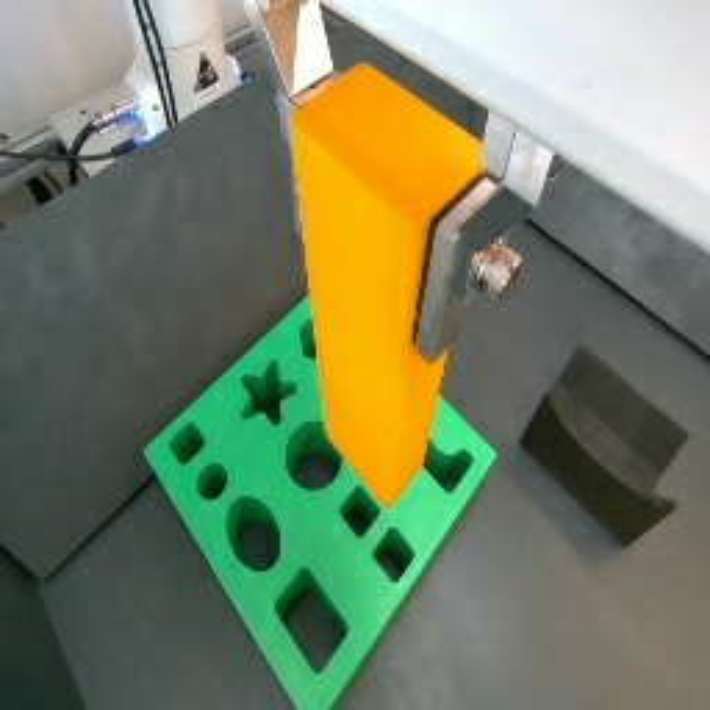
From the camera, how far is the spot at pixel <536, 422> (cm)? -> Approx. 42.8 centimeters
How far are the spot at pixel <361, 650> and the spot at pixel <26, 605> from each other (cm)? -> Approx. 28.4 centimeters
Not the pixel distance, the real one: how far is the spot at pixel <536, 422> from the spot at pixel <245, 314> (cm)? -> Approx. 31.6 centimeters
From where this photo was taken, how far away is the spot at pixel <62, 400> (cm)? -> Approx. 38.7 centimeters
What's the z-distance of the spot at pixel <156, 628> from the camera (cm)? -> Approx. 37.5 centimeters
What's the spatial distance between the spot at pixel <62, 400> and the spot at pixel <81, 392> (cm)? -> Approx. 1.6 centimeters
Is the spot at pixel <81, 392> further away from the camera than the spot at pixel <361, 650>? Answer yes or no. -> Yes
